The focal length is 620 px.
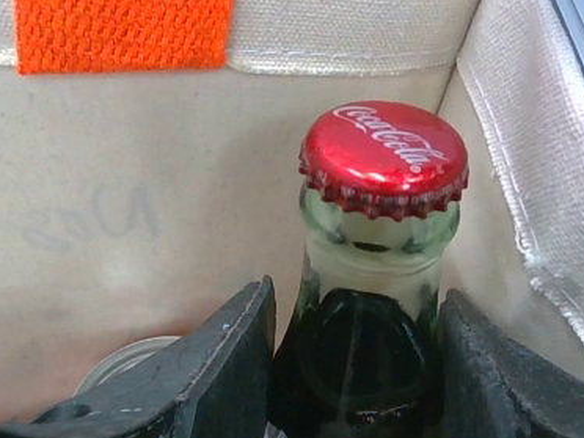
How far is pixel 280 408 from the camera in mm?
131

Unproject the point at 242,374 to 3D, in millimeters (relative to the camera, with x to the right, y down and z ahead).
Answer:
(-9, 28, 111)

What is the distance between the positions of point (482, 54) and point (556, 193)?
41mm

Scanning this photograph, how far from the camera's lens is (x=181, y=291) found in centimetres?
19.8

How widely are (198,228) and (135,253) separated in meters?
0.019

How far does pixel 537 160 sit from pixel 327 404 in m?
0.065

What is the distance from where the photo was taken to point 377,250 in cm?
10.6

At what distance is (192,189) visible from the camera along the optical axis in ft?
0.535

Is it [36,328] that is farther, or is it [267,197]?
[36,328]

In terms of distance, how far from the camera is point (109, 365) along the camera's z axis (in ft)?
0.690

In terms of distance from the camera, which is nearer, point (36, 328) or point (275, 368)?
point (275, 368)

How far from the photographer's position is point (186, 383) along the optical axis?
0.090m

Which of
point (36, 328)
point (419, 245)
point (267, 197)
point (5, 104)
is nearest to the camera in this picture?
point (419, 245)

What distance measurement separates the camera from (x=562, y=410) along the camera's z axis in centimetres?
7.4

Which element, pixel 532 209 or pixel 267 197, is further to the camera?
pixel 267 197

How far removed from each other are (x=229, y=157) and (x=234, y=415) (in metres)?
0.071

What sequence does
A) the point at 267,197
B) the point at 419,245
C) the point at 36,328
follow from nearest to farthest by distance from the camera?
the point at 419,245 < the point at 267,197 < the point at 36,328

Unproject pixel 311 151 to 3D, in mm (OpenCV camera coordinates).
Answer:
(3, -11, 103)

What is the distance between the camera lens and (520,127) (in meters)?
0.126

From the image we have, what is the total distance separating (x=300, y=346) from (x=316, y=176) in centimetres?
4.0

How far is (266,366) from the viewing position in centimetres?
13.6

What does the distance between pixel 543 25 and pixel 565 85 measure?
14 millimetres

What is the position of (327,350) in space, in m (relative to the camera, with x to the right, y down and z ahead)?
(0.007, 0.026, 0.120)
